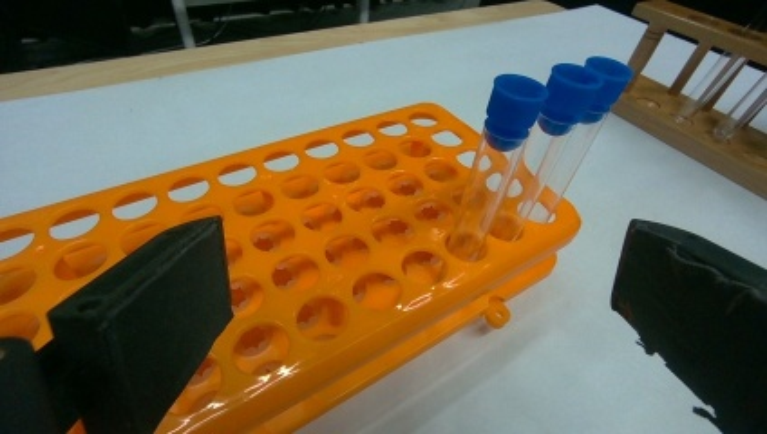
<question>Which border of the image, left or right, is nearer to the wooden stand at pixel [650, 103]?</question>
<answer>right</answer>
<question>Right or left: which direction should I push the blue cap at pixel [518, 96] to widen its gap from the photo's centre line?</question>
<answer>right</answer>
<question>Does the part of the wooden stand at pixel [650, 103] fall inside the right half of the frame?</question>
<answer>yes</answer>
